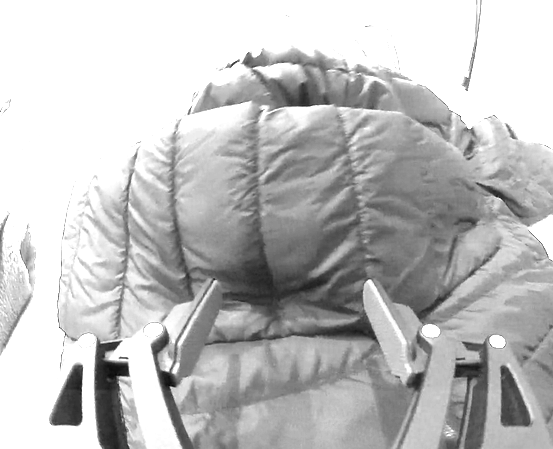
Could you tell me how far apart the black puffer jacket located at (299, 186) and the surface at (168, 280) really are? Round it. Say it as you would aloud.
Four inches

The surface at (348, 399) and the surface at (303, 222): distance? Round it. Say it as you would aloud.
Four inches

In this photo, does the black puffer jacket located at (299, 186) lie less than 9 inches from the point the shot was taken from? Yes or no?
Yes

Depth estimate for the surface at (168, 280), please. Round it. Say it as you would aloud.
Six inches

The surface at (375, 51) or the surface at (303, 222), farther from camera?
The surface at (375, 51)

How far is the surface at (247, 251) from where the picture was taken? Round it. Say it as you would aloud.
Six inches

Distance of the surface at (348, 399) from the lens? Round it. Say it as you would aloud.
Four inches

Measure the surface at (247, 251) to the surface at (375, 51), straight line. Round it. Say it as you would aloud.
Forty-six inches

